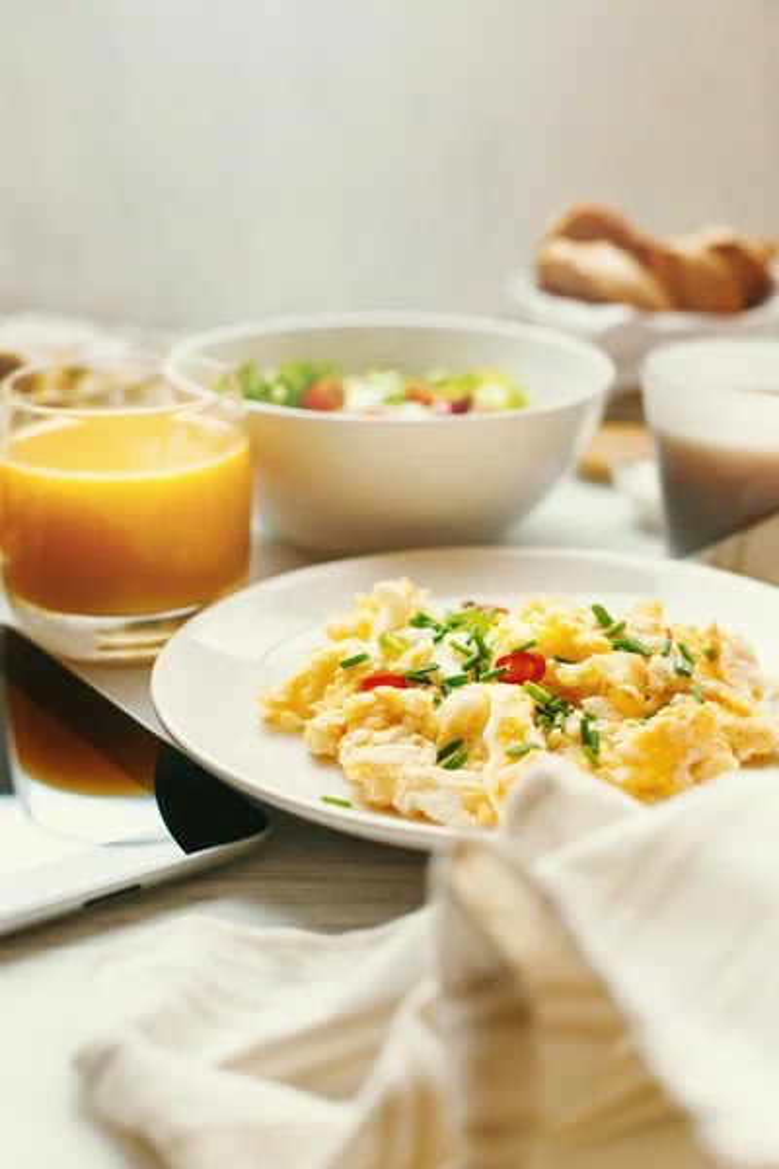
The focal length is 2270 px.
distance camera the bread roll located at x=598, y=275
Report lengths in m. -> 1.254
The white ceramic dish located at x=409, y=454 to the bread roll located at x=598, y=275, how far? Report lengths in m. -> 0.304
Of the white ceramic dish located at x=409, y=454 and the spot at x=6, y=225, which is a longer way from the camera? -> spot at x=6, y=225
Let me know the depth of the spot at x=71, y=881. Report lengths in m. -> 0.782
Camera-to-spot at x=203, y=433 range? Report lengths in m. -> 0.955
